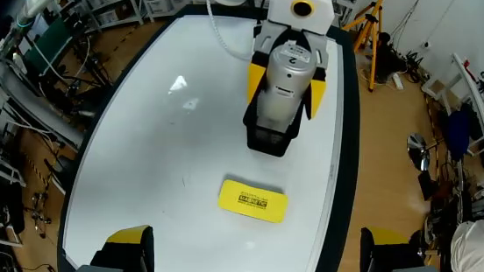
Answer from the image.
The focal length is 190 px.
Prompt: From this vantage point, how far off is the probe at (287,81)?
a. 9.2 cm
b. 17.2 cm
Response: b. 17.2 cm

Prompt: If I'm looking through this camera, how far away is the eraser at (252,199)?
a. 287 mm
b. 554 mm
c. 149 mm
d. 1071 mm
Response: a. 287 mm

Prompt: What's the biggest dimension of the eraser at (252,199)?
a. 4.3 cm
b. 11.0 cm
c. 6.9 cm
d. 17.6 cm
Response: b. 11.0 cm

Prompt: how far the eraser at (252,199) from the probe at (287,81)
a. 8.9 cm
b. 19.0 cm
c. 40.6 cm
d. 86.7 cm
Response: b. 19.0 cm

